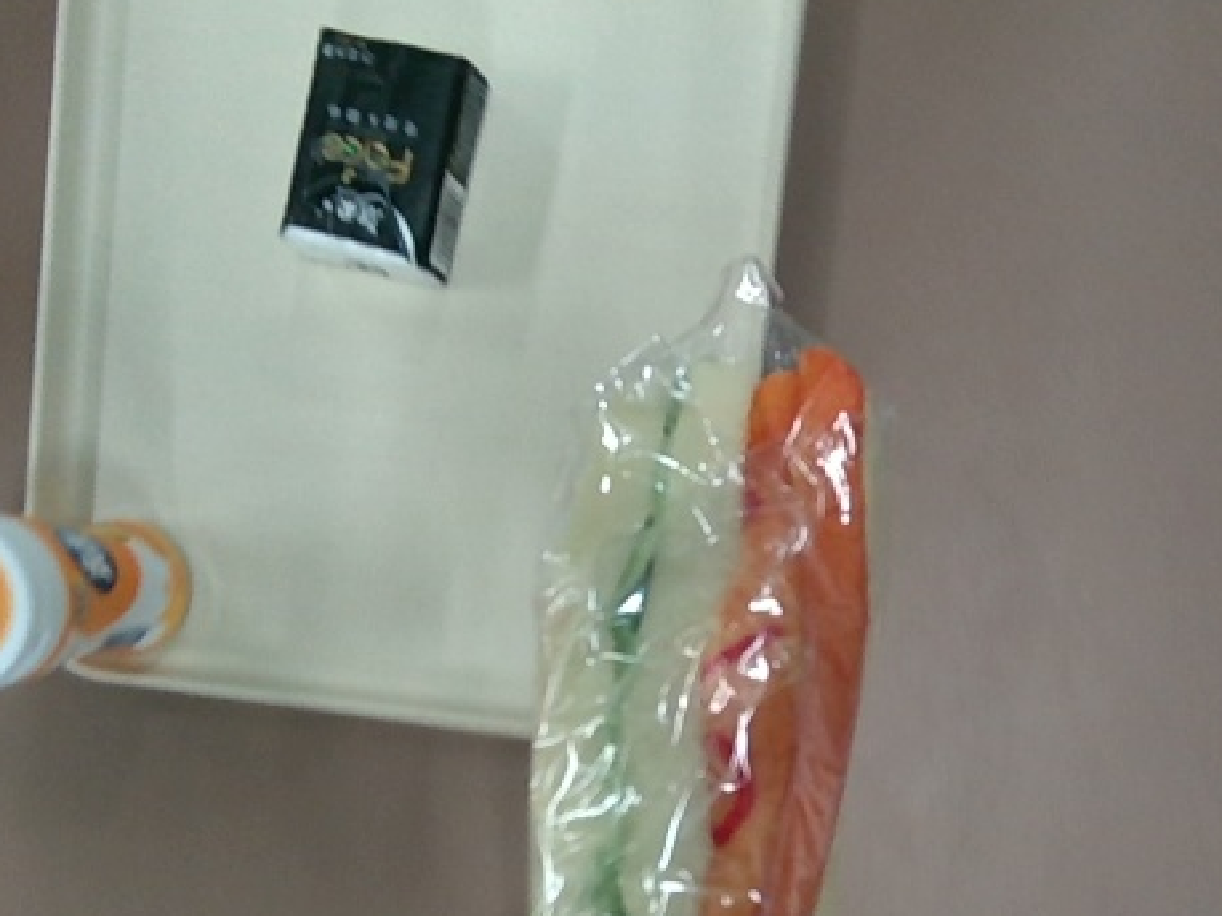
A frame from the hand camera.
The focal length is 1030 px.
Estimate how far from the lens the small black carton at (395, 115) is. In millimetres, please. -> 341 mm, roughly.
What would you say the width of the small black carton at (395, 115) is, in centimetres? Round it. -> 6 cm or so.
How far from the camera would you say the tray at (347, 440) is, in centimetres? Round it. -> Approximately 38 cm.
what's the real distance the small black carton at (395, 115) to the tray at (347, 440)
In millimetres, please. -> My estimate is 114 mm.
